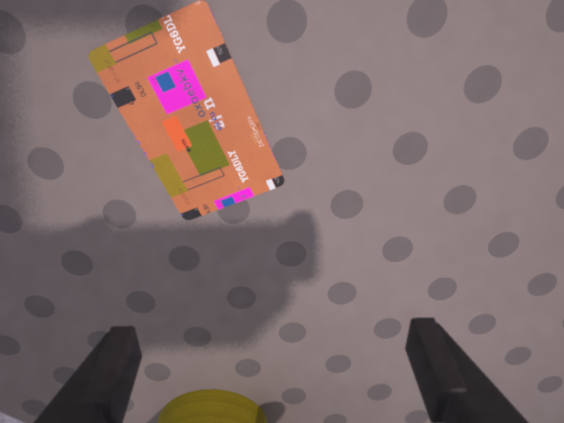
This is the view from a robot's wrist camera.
Query: Length of the straight line joining the card at (189, 110) and point (329, 160)?
Result: Approx. 2.6 inches.
Query: What distance is point (45, 275) from the camera at?
Result: Approx. 9.1 inches.
Query: How far off is point (93, 39) from point (164, 80)?
Result: Approx. 1.2 inches.
Query: Please determine how far apart point (129, 54) and point (421, 260) are.
Result: Approx. 6.8 inches.
Query: Could you work out the distance between point (45, 275) and point (217, 296)?
Result: Approx. 3.6 inches.
Query: If you measured from the camera, would point (93, 39) or point (421, 260) be closer?
Result: Point (93, 39).
Query: What is the depth value of point (217, 296)?
Result: Approx. 9.6 inches.
Query: Is point (129, 54) in front of point (329, 160), as seen from the camera?
Result: Yes.
